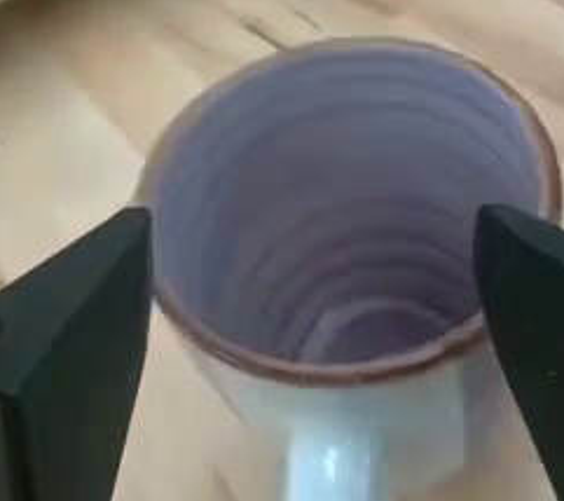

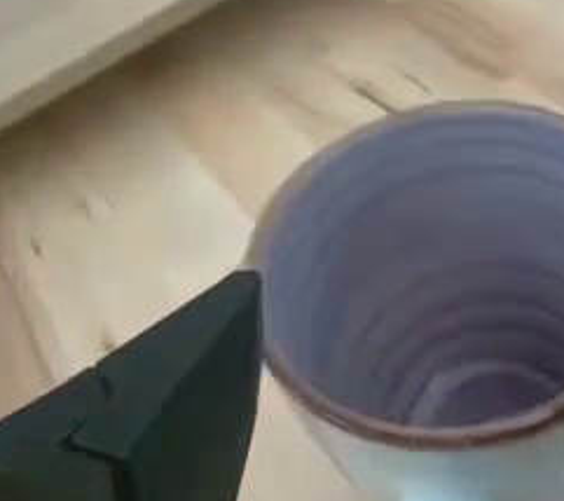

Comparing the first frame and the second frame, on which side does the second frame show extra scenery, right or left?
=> left
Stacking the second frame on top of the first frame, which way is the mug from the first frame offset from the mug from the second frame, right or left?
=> left
